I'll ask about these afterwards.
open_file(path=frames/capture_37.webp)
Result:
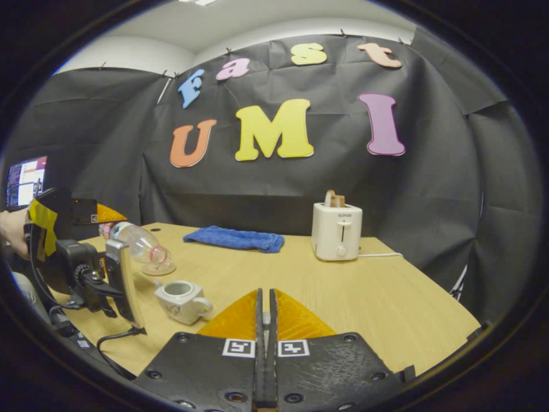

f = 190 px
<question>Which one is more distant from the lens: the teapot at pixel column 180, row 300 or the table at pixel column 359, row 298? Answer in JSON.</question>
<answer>{"result": "table"}</answer>
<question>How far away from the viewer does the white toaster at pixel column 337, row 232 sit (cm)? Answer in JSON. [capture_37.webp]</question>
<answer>{"result_cm": 45.8}</answer>
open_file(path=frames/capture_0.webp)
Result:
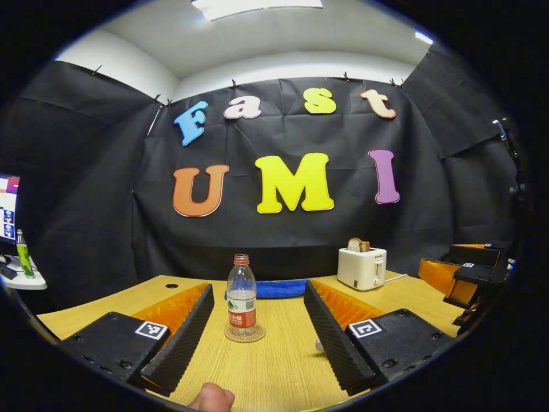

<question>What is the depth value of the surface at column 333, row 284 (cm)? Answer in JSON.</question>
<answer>{"result_cm": 58.2}</answer>
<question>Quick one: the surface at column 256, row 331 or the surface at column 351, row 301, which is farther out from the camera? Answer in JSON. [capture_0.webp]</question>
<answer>{"result": "surface at column 256, row 331"}</answer>
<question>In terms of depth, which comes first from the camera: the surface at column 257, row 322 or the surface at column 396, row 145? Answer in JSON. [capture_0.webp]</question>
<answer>{"result": "surface at column 257, row 322"}</answer>
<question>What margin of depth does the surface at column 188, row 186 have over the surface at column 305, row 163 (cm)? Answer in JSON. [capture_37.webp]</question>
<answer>{"result_cm": 17.4}</answer>
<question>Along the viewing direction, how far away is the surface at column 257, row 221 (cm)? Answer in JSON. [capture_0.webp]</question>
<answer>{"result_cm": 72.7}</answer>
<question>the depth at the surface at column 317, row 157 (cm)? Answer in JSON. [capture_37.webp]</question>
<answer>{"result_cm": 66.1}</answer>
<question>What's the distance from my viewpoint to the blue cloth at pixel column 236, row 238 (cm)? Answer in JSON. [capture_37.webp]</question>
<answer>{"result_cm": 63.2}</answer>
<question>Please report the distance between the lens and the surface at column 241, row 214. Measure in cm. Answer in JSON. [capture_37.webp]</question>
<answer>{"result_cm": 78.4}</answer>
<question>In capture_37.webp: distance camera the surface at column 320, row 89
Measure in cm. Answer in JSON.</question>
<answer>{"result_cm": 62.9}</answer>
